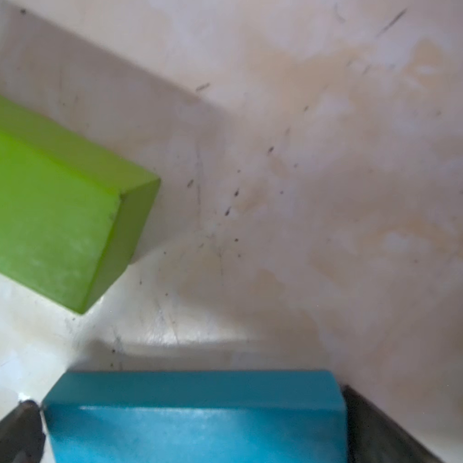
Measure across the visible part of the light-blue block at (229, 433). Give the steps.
Real span ≈ 8.6 cm
Endpoints: (49, 433), (346, 433)
Apparent span = 346 - 49 = 297 px
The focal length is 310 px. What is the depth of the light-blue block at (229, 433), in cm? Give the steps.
Distance = focal length · real span / apparent span = 310 · 8.6 / 297 = 9.0 cm
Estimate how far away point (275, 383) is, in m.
0.091
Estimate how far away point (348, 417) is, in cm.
9.1
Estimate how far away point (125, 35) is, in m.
0.080
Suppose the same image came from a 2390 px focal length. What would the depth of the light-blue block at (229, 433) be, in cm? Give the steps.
Distance = focal length · real span / apparent span = 2390 · 8.6 / 297 = 69.2 cm
